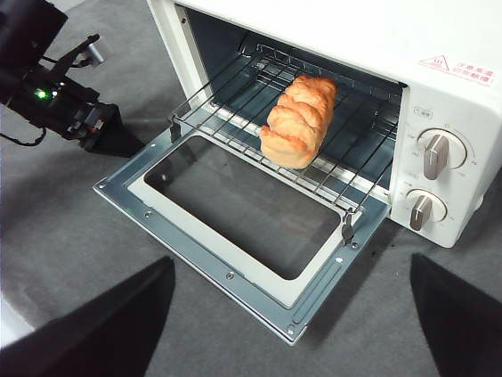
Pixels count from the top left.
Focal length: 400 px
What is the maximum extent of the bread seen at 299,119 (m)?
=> around 0.099 m
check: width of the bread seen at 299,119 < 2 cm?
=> No.
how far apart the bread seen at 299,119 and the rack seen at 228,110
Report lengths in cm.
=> My estimate is 17.1 cm.
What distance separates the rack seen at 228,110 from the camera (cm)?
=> Roughly 51.7 cm.
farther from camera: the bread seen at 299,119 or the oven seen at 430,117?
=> The bread sits farther back.
